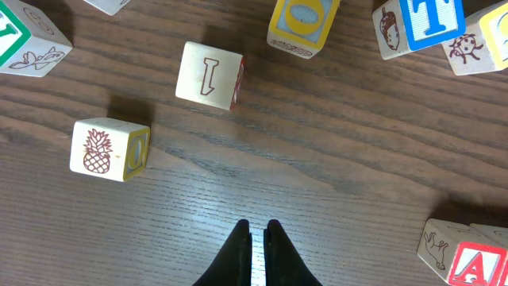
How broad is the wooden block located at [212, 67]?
about 1.3 in
